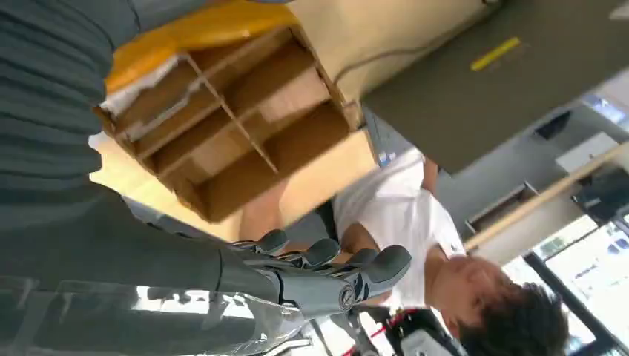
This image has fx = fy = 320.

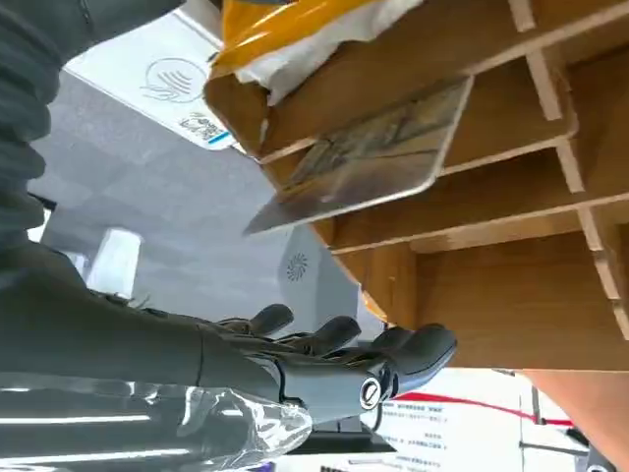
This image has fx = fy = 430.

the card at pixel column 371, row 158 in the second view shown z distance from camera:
11.0 centimeters.
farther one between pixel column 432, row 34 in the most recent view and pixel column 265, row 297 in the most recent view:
Pixel column 265, row 297 in the most recent view.
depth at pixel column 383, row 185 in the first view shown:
85.3 centimeters.
